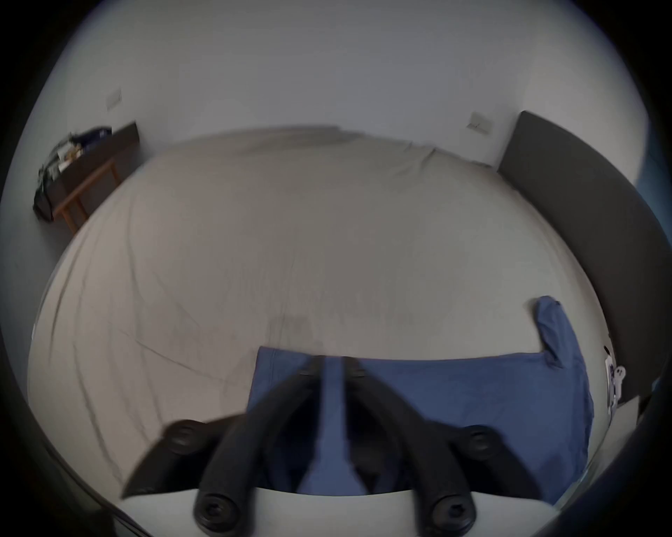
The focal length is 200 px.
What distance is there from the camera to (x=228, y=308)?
8.43 inches

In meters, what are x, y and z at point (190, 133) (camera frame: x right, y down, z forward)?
(-0.782, -0.730, 0.706)

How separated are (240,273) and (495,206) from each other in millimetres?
754

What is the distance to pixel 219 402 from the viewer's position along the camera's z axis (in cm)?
14.7

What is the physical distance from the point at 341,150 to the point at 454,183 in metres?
0.396

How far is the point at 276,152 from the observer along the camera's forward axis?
21.00 inches

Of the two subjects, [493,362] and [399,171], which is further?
[399,171]

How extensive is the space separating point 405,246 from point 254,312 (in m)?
0.250

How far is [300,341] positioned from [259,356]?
0.047m

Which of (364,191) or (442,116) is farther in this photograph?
(442,116)

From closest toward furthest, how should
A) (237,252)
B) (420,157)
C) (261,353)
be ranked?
1. (261,353)
2. (237,252)
3. (420,157)

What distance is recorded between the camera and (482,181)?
26.24 inches

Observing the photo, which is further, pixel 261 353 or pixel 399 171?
pixel 399 171

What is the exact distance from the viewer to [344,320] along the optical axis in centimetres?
22.6

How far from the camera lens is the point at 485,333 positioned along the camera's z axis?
229mm

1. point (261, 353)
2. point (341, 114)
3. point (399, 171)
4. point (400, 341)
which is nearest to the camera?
point (261, 353)

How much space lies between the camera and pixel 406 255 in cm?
30.6

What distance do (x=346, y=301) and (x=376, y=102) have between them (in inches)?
38.32

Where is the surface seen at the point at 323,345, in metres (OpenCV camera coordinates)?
(-0.014, 0.081, 0.204)

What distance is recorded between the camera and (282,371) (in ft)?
0.566

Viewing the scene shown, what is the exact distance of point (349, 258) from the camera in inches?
11.28

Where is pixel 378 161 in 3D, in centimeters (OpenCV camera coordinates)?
(13.3, -34.2, 56.1)

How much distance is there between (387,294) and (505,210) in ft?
2.116
